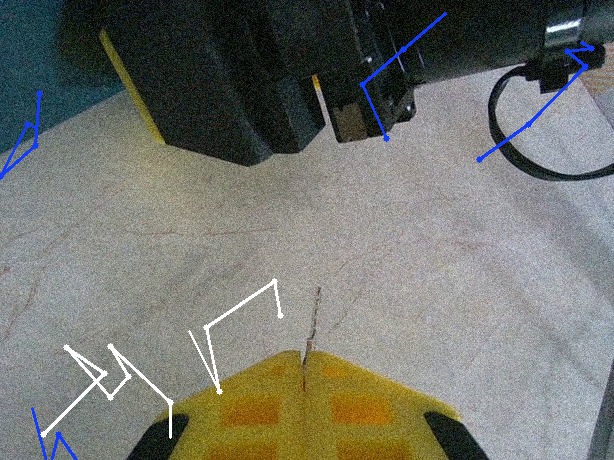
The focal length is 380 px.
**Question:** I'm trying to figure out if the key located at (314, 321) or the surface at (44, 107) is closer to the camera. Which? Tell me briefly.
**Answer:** Pretty sure it's the surface at (44, 107).

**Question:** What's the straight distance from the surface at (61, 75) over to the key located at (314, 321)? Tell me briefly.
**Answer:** 4.9 in or so.

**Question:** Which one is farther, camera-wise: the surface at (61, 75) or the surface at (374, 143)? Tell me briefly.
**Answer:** The surface at (374, 143), by depth.

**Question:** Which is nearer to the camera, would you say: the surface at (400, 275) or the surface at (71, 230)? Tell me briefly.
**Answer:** The nearer one is the surface at (71, 230).

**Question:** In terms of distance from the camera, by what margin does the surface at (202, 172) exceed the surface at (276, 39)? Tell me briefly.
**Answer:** 3.0 in, approximately.

